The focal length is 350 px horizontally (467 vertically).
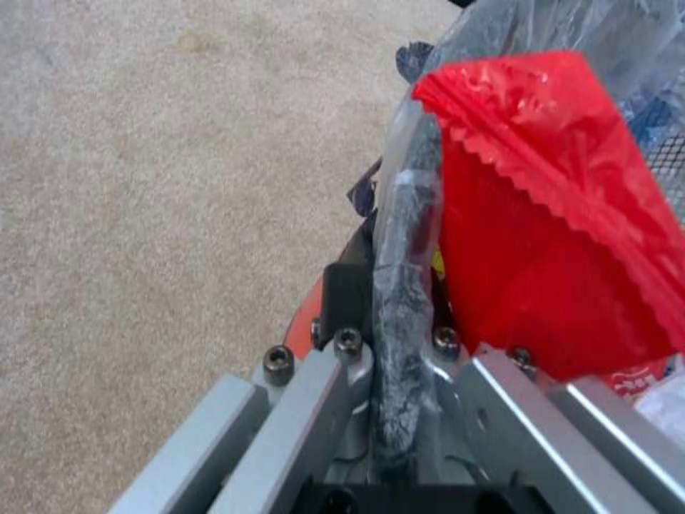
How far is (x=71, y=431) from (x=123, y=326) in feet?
0.243

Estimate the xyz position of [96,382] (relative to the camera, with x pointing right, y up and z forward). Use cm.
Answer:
(-21.5, -8.4, 30.3)

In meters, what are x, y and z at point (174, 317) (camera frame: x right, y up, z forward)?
(-0.166, -0.047, 0.344)

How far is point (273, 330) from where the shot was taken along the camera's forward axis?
372 millimetres

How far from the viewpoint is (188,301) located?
13.91 inches

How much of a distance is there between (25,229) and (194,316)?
0.248m

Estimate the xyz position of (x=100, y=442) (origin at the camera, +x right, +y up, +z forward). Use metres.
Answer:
(-0.201, -0.118, 0.288)

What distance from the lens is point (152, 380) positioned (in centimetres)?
31.7

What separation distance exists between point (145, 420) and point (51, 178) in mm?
311

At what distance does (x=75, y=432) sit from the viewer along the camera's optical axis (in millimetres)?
286

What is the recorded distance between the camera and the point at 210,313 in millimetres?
355

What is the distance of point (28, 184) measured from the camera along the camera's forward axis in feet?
1.438

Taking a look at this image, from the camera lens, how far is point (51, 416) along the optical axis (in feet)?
0.928

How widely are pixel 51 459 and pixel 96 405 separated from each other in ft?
0.128

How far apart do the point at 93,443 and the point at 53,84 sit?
1.435 ft

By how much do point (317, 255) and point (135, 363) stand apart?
0.202 metres

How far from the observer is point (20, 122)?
468 mm

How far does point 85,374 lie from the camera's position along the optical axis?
302mm
